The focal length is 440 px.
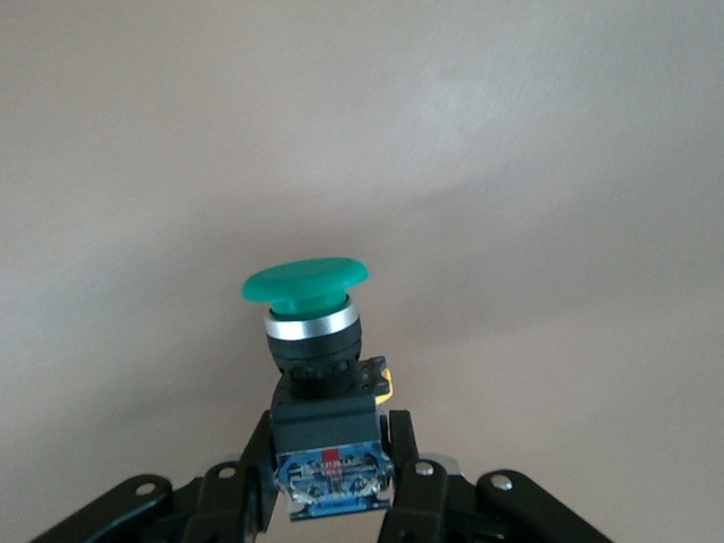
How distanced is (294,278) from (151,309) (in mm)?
140

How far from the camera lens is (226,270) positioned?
0.234 meters

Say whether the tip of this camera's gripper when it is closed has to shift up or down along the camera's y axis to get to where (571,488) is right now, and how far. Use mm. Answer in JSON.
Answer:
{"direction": "down", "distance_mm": 72}

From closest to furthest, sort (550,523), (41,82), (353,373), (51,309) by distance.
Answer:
(550,523)
(353,373)
(41,82)
(51,309)

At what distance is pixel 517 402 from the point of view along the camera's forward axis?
0.253 metres

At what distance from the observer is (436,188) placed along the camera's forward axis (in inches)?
8.95

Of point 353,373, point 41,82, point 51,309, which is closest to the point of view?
point 353,373

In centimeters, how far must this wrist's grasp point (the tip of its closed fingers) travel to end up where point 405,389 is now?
9.3

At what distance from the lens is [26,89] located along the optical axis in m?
0.213

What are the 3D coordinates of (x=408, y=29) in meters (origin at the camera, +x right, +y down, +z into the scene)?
(0.022, -0.119, 0.212)

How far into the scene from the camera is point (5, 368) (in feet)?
0.789

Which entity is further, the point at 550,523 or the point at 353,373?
the point at 353,373

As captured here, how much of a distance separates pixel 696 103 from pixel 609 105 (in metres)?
0.045

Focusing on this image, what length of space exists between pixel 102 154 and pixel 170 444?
0.538ft

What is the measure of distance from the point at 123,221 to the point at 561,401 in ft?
0.861

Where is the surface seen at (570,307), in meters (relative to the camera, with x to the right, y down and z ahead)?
(0.115, 0.019, 0.242)

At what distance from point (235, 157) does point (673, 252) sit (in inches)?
9.46

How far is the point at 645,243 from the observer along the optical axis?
9.31 inches

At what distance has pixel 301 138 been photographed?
0.725ft

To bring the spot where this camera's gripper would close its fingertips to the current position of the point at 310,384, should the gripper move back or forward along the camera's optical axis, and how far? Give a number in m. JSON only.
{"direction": "back", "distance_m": 0.025}

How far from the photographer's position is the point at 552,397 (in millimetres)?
253

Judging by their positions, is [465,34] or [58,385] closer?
[465,34]

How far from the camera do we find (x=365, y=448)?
13.7cm

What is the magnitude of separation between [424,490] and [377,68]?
189 millimetres

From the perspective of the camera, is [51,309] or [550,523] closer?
[550,523]

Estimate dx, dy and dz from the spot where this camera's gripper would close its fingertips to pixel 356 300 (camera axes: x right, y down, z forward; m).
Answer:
(0.007, -0.045, 0.075)

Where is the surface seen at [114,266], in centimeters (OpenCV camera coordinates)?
(-13.3, -0.4, 23.1)
